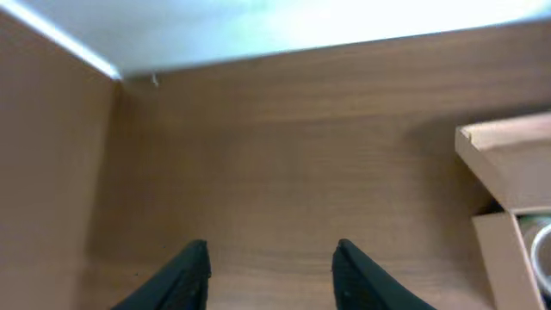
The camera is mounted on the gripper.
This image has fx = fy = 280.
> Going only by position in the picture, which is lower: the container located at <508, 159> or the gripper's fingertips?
the gripper's fingertips
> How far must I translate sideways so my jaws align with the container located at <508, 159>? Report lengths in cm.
30.1 centimeters right
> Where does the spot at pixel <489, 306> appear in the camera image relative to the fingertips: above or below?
below
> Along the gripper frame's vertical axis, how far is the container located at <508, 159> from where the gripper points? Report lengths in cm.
9.1 centimeters down
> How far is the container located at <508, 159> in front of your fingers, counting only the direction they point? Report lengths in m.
0.250 meters
